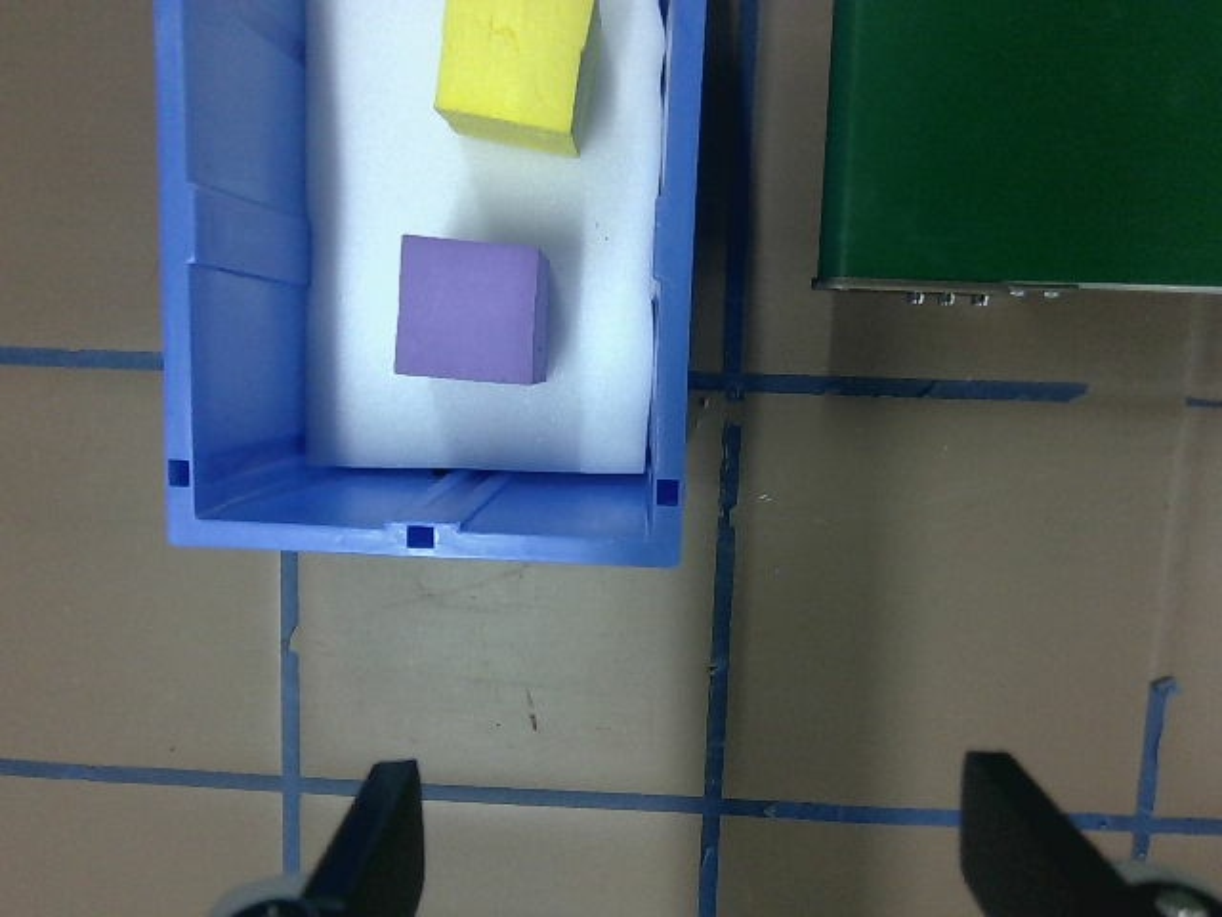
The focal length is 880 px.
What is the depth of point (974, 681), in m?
0.478
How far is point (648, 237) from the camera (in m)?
0.431
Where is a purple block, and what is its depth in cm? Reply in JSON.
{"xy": [472, 312], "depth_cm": 37.7}
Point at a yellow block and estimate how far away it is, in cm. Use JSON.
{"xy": [510, 71], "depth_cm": 36.7}
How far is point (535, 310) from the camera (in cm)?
38.1
